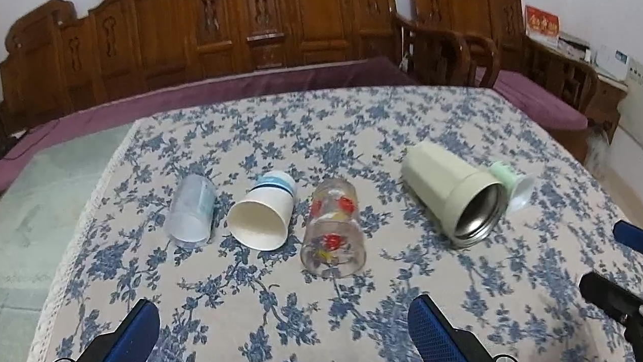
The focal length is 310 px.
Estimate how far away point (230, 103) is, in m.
0.70
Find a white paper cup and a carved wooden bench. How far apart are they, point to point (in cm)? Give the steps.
White paper cup: at (261, 217), depth ≈ 33.9 cm
Carved wooden bench: at (285, 15), depth ≈ 113.3 cm
Offset across the image ≈ 84.3 cm
Depth offset = 113.3 - 33.9 = 79.4 cm
Total distance = √(offset across the image² + depth offset²) = √(84.3² + 79.4²) = 115.8 cm
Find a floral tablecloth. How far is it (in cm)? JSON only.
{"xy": [265, 354], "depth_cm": 26.8}
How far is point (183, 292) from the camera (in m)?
0.32
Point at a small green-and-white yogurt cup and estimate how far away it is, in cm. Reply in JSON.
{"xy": [513, 186], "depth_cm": 33.6}
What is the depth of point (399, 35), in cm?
113.2
